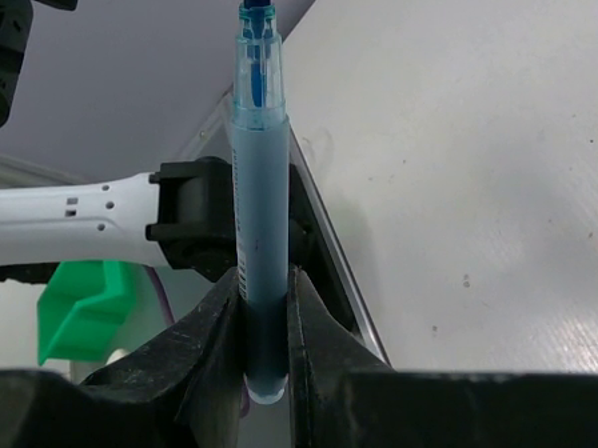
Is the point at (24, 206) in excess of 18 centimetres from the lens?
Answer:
yes
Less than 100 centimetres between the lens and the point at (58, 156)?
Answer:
yes
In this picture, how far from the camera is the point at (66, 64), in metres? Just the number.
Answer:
0.600
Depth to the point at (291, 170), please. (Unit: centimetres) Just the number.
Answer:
53.4
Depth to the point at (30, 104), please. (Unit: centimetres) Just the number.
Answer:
62.3
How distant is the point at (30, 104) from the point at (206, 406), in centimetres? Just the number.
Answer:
65.1
